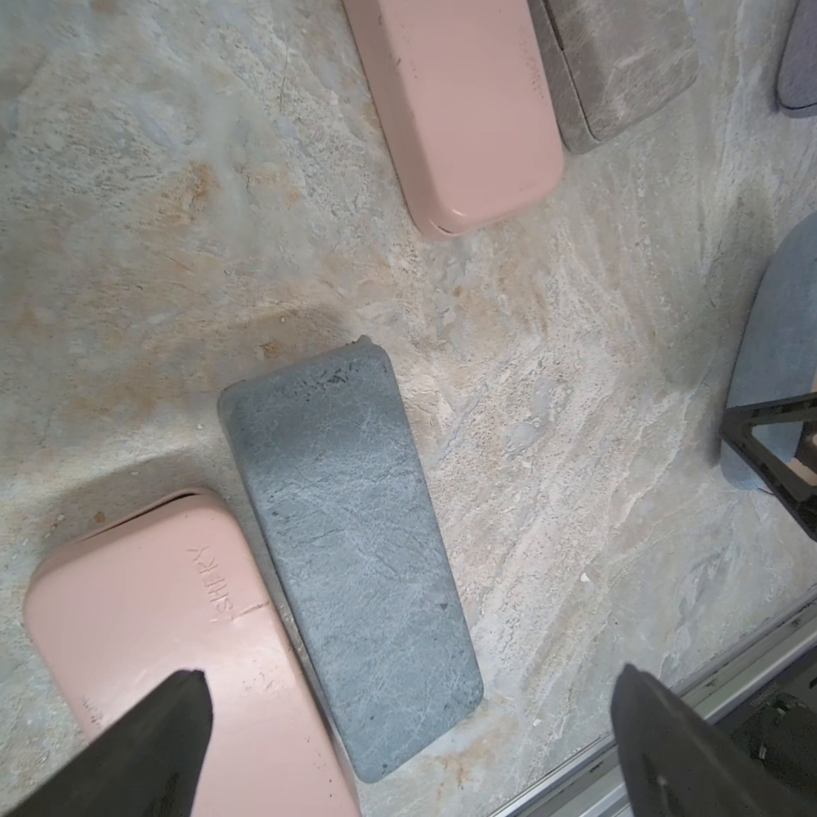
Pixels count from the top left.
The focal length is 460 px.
What's the planar correction from the current tool axis to the pink case at (452, 55)?
Right 1.5 cm, up 12.9 cm.
Determine the left-right offset of the grey case at (316, 423) from the fingertips.
Left 3.5 cm.
What's the approach-axis offset to the grey case at (316, 423) from the fingertips?
8.5 cm.
Project the fingertip-to-pink case at (452, 55) vector onto the approach axis: how long is it?
15.5 cm.
